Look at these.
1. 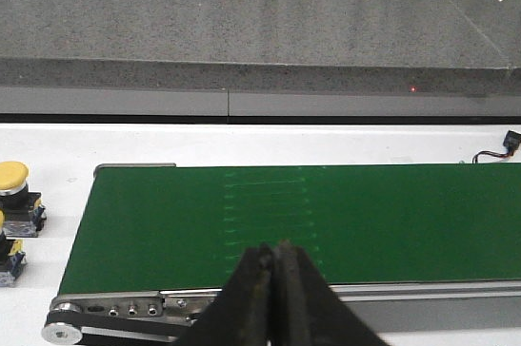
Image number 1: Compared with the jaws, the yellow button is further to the left in the image.
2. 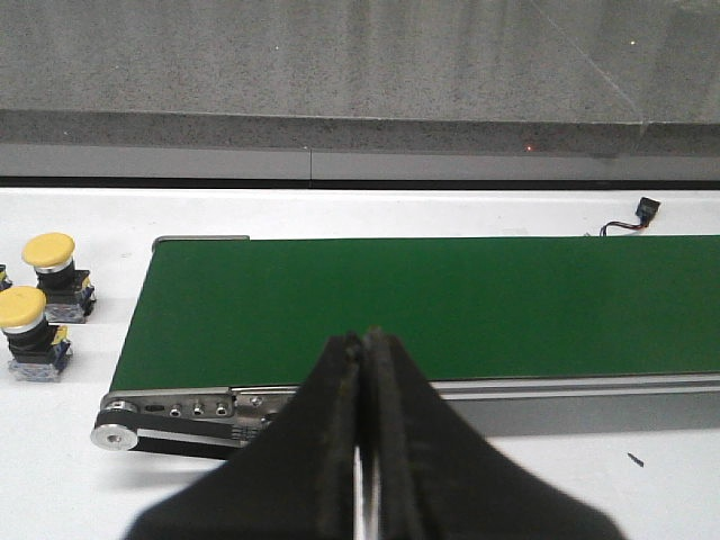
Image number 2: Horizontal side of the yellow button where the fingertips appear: right
